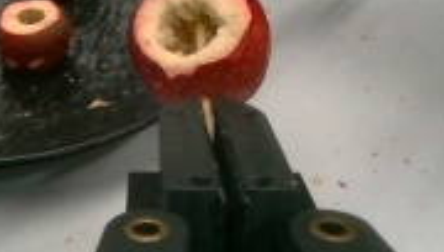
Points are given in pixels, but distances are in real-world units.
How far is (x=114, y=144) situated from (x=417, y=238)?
114 millimetres

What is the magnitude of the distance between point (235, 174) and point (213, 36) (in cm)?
2.9

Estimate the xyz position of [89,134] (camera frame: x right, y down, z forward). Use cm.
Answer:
(-4.4, 0.3, 17.3)

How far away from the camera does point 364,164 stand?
0.723 ft

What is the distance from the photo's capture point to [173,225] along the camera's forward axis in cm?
7.0

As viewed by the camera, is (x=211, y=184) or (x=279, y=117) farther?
(x=279, y=117)

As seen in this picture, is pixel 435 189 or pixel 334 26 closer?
pixel 435 189

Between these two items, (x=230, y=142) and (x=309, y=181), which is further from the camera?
(x=309, y=181)

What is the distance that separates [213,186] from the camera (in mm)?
78

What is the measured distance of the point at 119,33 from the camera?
23.3cm

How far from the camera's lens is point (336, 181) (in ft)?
0.692

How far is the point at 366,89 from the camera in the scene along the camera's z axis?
254 millimetres

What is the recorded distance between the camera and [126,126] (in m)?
0.178

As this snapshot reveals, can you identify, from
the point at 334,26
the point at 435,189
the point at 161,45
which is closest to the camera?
the point at 161,45

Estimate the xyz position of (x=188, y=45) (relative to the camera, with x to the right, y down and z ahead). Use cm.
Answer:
(-0.6, -1.5, 10.0)

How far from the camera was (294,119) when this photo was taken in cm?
23.1

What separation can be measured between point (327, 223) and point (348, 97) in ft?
0.599

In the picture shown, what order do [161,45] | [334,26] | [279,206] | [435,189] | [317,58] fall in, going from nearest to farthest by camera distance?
[279,206] < [161,45] < [435,189] < [317,58] < [334,26]

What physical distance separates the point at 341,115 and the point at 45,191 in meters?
0.129

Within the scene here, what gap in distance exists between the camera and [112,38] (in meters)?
0.230

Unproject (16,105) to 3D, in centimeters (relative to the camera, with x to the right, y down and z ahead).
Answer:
(-7.6, -0.8, 18.8)

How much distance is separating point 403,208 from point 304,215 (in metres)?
0.146

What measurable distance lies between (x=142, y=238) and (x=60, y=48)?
153 millimetres
